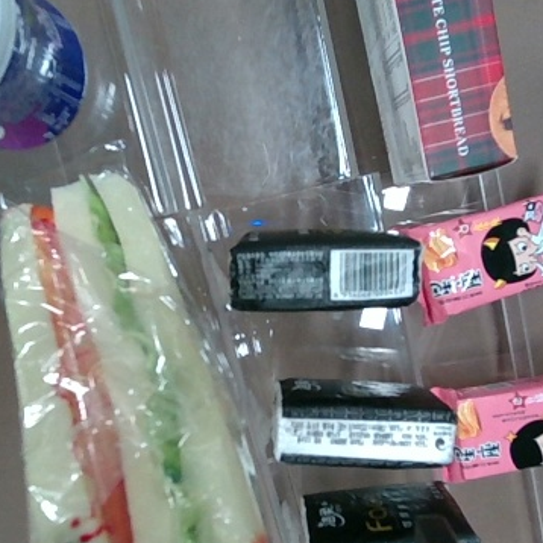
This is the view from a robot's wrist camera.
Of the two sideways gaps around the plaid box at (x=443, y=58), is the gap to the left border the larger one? Yes.
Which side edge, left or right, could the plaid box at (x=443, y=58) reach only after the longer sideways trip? Left.
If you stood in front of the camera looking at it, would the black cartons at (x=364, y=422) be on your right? No.
